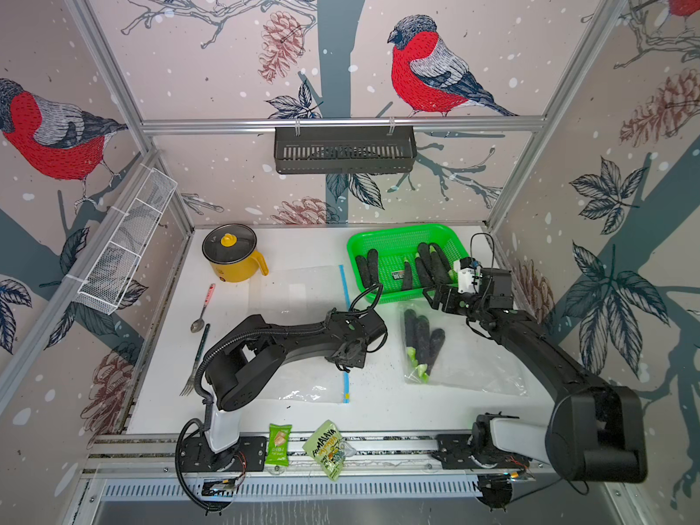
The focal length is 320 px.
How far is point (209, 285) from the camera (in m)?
1.053
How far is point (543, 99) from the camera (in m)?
0.910
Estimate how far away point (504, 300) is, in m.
0.680
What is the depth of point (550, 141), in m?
0.963
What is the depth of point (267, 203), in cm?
120.8
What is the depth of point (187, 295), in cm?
104.5
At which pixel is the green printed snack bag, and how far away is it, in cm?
(326, 443), 75.2 cm
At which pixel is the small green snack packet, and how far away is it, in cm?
(278, 453), 73.5 cm
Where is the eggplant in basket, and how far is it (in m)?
(442, 271), 1.027 m
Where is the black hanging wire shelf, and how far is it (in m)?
(321, 151), 1.083 m
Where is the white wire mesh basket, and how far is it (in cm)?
(112, 269), 82.8 cm
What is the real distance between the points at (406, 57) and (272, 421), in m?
1.008
